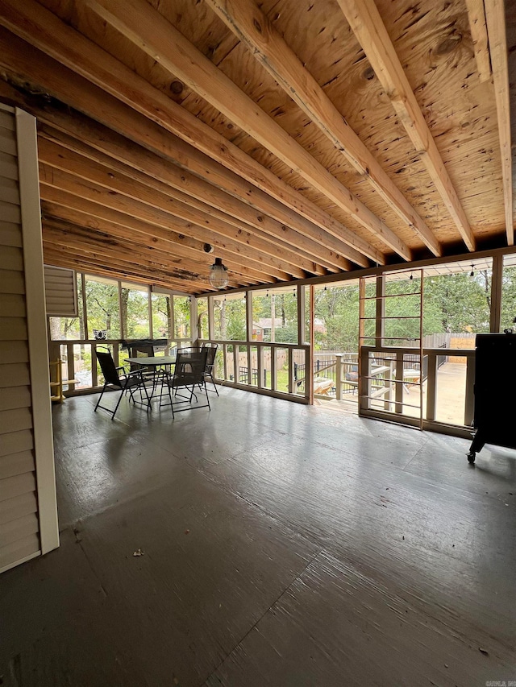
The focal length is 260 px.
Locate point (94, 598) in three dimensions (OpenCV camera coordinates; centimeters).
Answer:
(-82, 129, 133)

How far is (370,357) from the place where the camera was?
4.27 meters

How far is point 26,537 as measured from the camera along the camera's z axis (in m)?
1.55

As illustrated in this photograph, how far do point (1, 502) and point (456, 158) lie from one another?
3735 mm

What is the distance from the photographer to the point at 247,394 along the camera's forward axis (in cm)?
581

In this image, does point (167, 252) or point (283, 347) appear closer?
point (167, 252)

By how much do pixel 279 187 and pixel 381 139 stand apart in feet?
2.68

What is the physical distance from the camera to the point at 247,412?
4.41 meters

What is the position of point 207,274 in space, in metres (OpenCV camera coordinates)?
(-1.06, -1.46, 5.53)

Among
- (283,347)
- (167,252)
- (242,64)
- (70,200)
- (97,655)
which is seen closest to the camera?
(97,655)

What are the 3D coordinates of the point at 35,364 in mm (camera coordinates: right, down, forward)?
(-1310, 123, 1543)

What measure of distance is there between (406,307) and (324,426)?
10.2 m

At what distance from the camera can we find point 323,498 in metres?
2.12

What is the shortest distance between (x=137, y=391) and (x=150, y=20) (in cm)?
599

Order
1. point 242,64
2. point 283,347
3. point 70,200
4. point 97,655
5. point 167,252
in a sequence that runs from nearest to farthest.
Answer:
point 97,655 → point 242,64 → point 70,200 → point 167,252 → point 283,347

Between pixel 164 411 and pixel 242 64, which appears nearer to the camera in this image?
pixel 242 64

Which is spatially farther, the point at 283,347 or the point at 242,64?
the point at 283,347

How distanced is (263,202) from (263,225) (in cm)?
44

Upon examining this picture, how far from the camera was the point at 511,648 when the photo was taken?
43.4 inches

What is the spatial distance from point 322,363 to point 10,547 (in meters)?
7.81

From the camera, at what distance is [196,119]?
66.7 inches

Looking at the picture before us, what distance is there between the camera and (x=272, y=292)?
6645mm

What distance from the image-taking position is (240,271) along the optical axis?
5070mm
